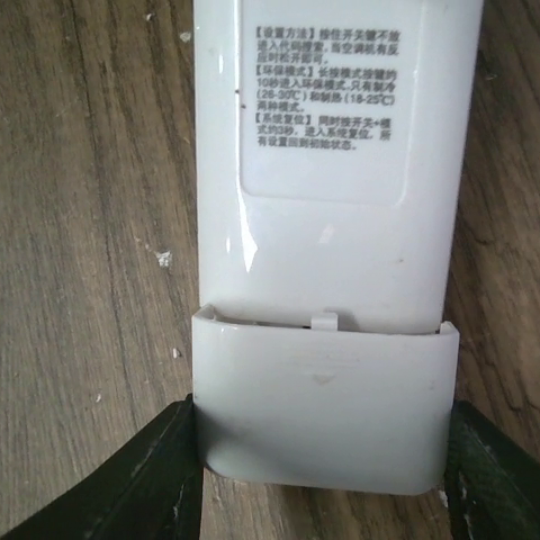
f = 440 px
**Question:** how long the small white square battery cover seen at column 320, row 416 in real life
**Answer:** 52 mm

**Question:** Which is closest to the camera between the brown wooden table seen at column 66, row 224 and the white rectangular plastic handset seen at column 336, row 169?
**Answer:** the white rectangular plastic handset

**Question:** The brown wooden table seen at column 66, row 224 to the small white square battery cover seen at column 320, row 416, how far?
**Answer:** 97 mm

